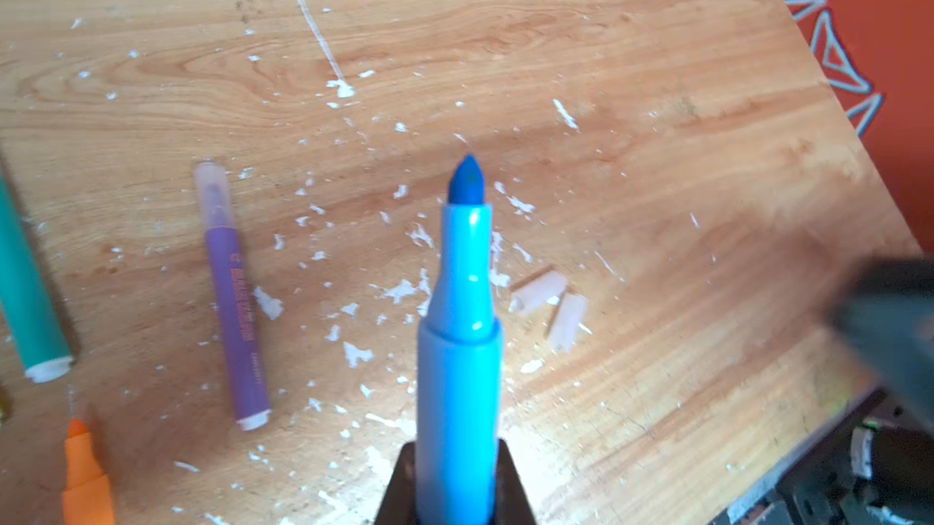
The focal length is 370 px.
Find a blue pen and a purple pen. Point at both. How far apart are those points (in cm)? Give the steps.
Blue pen: at (460, 333), depth: about 5.9 cm
Purple pen: at (235, 299), depth: about 19.3 cm
Difference in the image plane: about 11.3 cm
Depth difference = 19.3 - 5.9 = 13.4 cm
Total distance = sqrt(difference in the image plane^2 + depth difference^2) = sqrt(11.3^2 + 13.4^2) = 17.5 cm
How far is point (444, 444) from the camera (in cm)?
6.1
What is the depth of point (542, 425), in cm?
23.6
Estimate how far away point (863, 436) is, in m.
0.29
